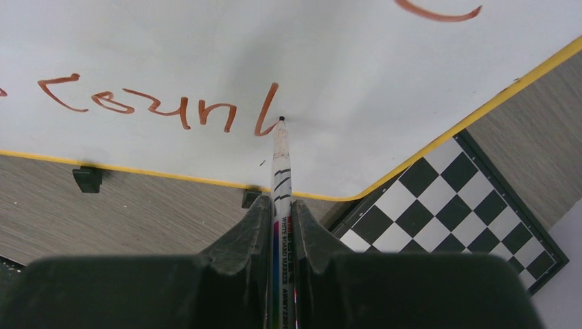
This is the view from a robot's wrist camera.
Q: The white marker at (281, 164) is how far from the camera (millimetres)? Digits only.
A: 150
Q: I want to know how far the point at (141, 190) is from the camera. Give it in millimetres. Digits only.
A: 288
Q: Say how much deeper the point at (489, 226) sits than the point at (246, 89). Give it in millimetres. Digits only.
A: 204
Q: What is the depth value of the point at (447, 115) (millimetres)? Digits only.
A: 166
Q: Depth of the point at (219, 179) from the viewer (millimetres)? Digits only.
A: 266
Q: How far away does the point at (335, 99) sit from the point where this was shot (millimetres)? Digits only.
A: 159
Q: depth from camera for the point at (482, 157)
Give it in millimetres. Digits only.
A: 325
